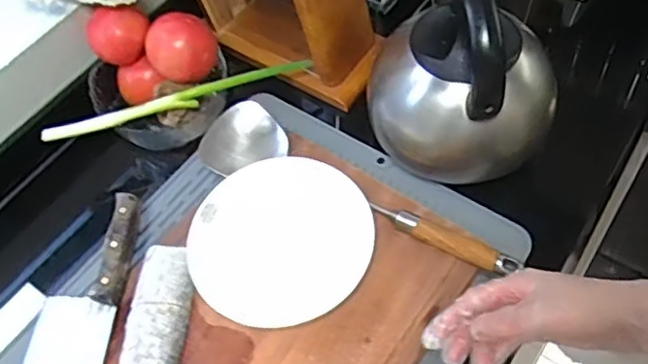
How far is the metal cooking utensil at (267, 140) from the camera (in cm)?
69.4
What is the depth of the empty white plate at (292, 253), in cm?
64.9
